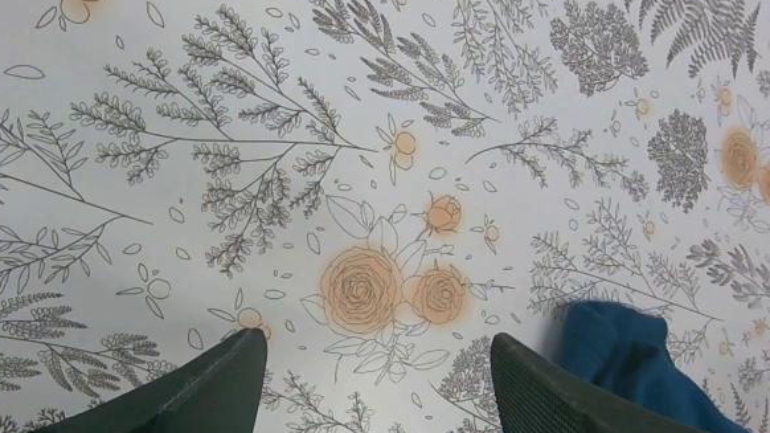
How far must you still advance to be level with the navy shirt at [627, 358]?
71 millimeters
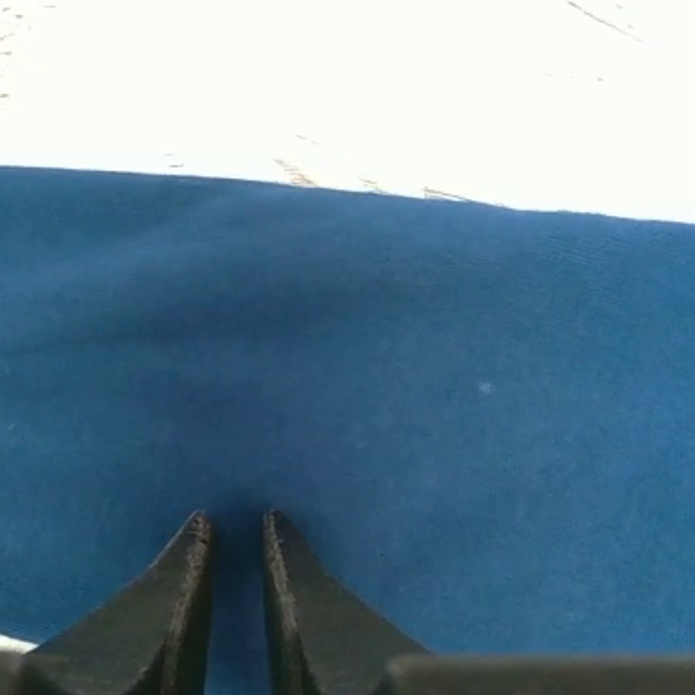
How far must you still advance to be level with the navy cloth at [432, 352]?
19 millimeters
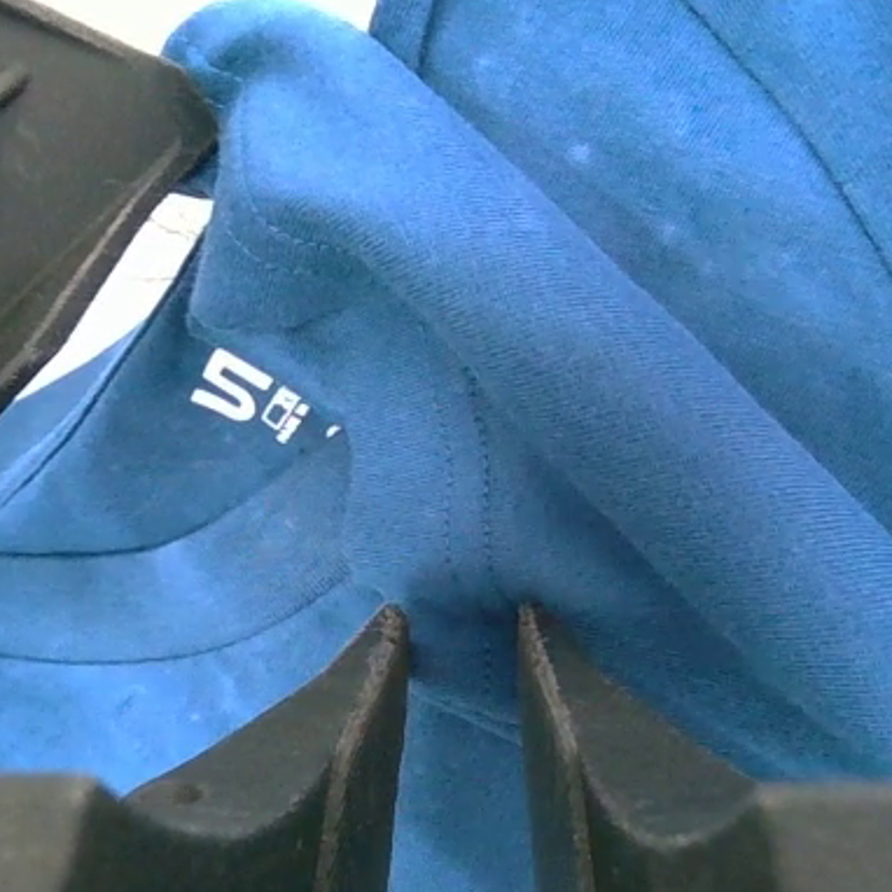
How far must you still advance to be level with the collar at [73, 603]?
9 millimeters
